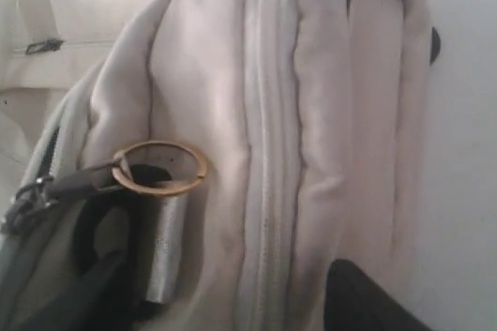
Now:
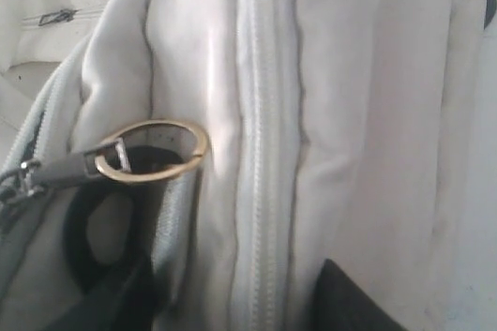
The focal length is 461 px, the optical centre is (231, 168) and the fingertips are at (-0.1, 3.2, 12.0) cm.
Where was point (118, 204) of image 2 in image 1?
[119, 217]
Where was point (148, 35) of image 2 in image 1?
[151, 69]
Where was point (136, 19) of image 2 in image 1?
[141, 56]
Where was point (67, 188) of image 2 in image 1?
[77, 201]
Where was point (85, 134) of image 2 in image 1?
[94, 154]
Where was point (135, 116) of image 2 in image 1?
[134, 139]
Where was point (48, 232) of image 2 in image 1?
[60, 240]
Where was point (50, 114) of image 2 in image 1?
[63, 137]
